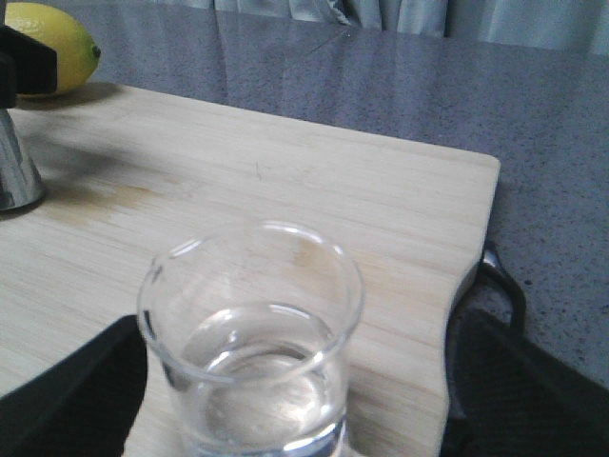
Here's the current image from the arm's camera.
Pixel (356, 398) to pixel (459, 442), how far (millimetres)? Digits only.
32
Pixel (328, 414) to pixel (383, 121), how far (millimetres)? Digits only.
268
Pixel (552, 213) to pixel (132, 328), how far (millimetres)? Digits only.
238
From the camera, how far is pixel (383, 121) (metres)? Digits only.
0.366
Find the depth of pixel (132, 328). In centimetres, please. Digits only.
10.4
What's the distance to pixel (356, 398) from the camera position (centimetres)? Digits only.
14.5
